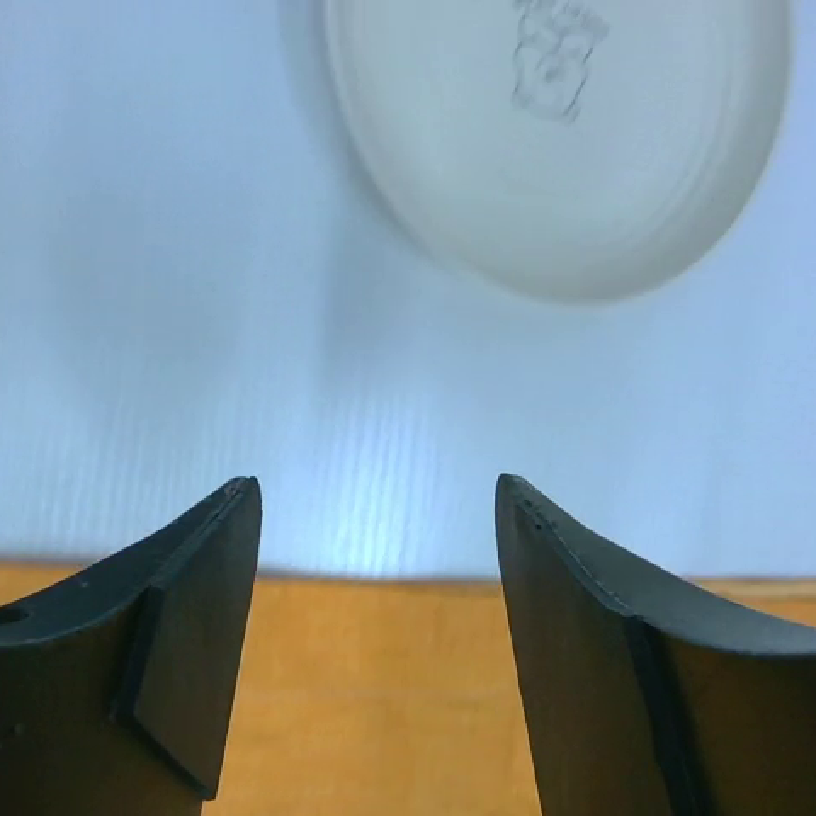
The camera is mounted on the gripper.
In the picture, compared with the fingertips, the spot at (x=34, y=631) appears lower.
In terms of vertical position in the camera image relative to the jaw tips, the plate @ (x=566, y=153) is further up.
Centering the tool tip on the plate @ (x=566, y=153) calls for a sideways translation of 8 cm right.
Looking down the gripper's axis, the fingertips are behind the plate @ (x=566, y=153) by 17 cm.
